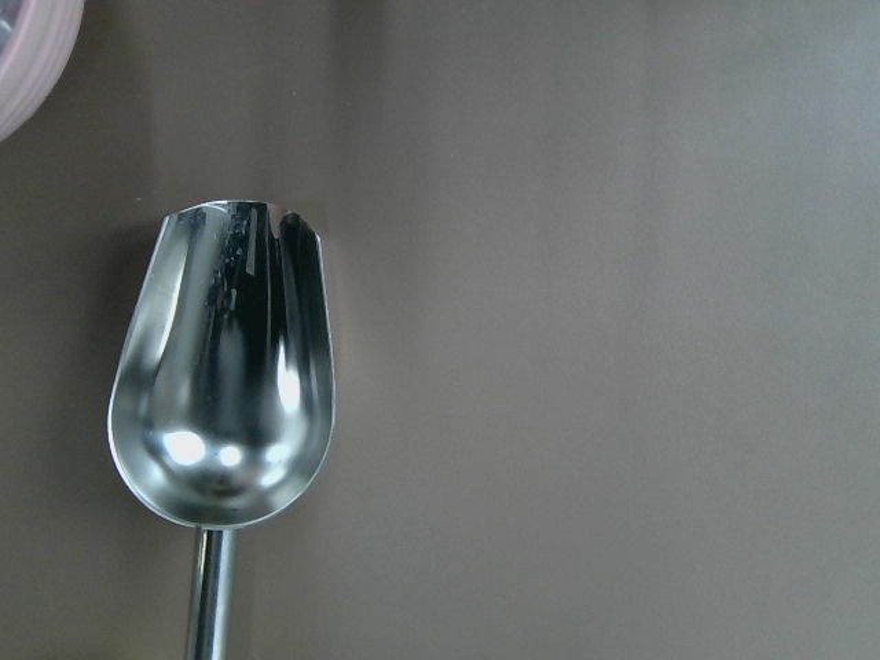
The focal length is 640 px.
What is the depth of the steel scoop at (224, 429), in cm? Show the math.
Real size ≈ 9.6 cm
Edges: (111, 401), (323, 454)
Size in the image = √((323 − 111)² + (454 − 401)²) = 219 px
Distance from the camera = focal length × real size ÷ size in the image = 640 × 9.6 ÷ 219 = 28.1 cm
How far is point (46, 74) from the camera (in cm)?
23.6
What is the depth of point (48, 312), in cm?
30.9
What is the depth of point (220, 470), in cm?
28.8
